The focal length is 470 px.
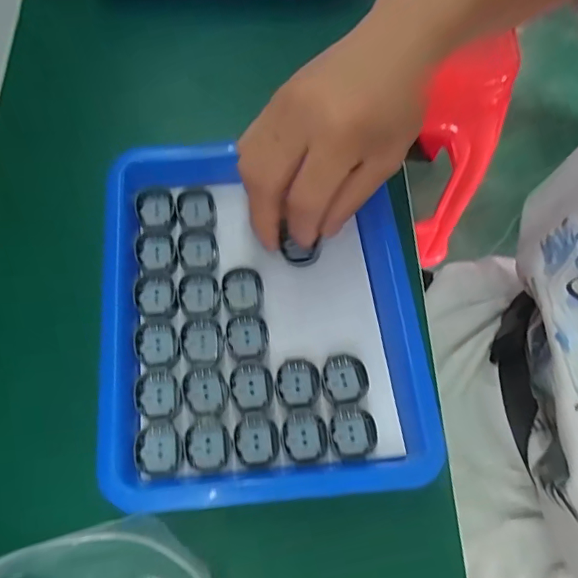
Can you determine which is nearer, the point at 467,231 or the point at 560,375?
the point at 560,375

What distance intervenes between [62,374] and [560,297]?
0.509m

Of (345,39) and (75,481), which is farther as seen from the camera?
(75,481)

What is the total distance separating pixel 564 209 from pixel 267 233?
0.205 metres

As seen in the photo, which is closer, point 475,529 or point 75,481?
point 475,529

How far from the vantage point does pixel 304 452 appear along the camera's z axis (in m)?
0.247

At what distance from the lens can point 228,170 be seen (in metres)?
0.316

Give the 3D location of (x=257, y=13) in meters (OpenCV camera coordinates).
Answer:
(-0.029, -0.231, 0.417)

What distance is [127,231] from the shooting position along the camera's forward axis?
301 mm

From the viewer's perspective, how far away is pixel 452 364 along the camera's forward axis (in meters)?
0.377

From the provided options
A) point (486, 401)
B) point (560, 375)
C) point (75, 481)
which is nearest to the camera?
point (560, 375)

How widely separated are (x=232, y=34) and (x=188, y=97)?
7.3 centimetres

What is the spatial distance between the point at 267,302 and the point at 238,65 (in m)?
0.278

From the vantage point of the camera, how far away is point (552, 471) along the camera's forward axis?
0.889ft

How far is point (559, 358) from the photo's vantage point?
0.280 m

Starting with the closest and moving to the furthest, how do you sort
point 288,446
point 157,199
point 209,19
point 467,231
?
point 288,446
point 157,199
point 209,19
point 467,231

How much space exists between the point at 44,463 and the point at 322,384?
410 mm

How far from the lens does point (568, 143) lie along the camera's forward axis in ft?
4.648

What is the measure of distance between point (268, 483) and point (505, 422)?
205 mm

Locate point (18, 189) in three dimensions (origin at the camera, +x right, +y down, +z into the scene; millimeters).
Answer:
(-276, -100, 467)

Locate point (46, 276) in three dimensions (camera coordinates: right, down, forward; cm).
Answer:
(-28.1, -1.4, 52.5)

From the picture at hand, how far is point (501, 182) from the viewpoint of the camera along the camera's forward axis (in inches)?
57.37

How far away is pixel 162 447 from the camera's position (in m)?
0.239
